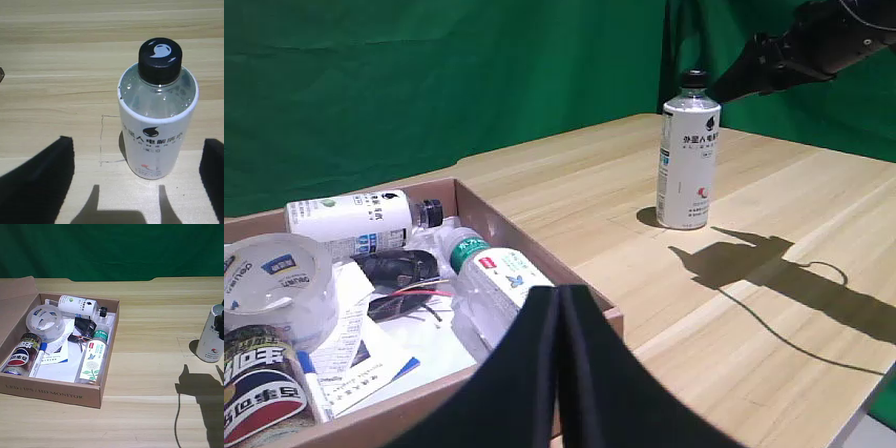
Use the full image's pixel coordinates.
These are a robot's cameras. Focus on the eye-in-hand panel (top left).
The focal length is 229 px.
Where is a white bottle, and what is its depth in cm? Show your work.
Position in the image: (157, 117)
Edge pixels: (117, 94), (189, 120)
Apparent span = √((189 − 117)² + (120 − 94)²) = 77 px
Physical span ≈ 5.9 cm
Depth = focal length × physical span / apparent span = 229 × 5.9 / 77 = 17.5 cm
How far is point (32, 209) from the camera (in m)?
0.077
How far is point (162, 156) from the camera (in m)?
0.221
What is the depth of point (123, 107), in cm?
17.5
